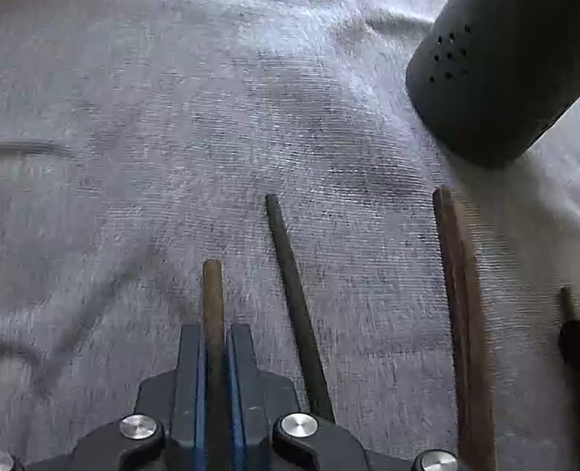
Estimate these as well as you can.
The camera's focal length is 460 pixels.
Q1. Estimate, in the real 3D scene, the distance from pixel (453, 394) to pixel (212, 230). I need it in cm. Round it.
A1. About 10 centimetres

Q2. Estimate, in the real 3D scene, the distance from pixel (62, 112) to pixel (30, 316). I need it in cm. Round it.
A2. About 8 centimetres

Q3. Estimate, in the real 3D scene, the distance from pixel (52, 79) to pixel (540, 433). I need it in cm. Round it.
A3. About 24 centimetres

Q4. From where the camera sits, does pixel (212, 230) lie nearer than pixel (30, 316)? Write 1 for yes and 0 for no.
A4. 0

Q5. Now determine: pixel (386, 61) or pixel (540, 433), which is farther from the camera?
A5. Pixel (386, 61)

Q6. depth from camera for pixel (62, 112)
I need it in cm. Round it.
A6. About 15 centimetres

